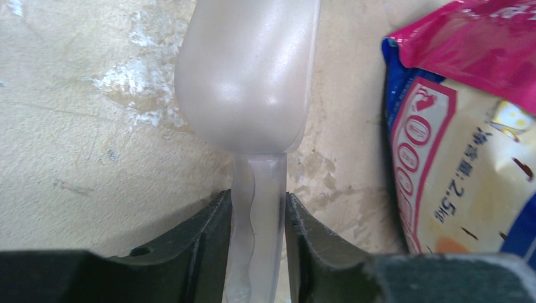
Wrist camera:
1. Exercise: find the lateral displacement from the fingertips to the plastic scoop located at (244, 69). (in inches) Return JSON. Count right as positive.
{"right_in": -0.2}
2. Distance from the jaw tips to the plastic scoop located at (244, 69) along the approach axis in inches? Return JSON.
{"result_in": 1.5}
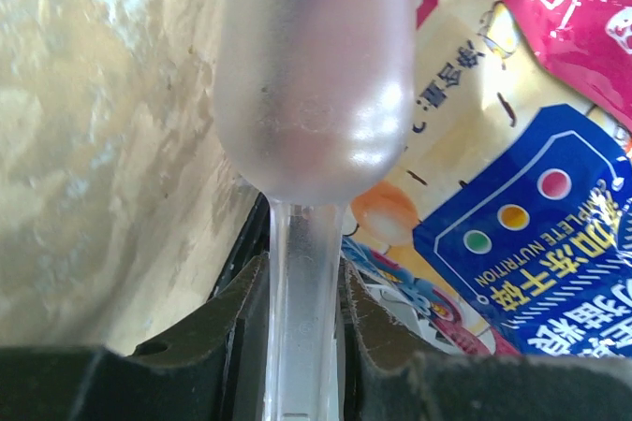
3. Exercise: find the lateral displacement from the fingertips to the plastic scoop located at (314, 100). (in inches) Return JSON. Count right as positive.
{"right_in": 0.2}
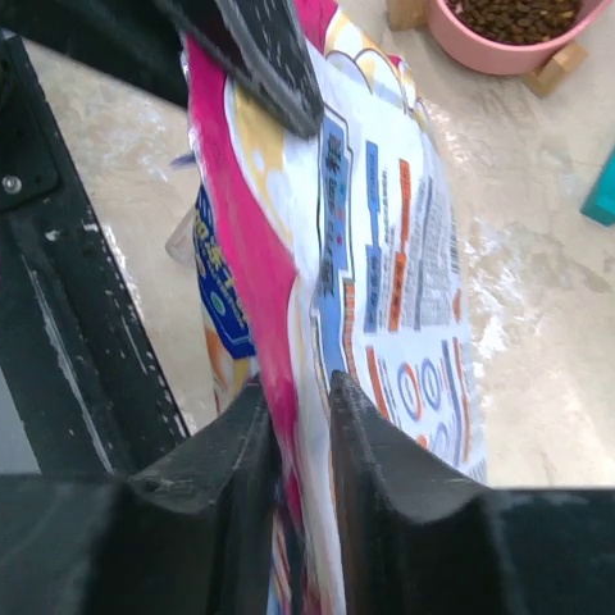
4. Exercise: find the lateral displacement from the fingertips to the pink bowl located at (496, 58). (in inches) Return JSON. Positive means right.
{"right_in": 5.4}
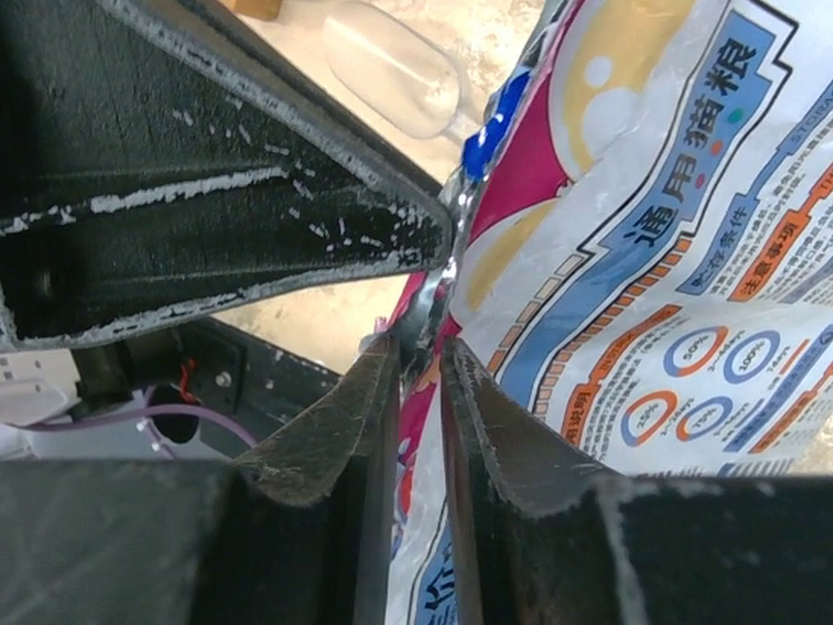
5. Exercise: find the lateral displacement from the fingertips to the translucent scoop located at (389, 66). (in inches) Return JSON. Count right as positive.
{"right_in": -0.8}
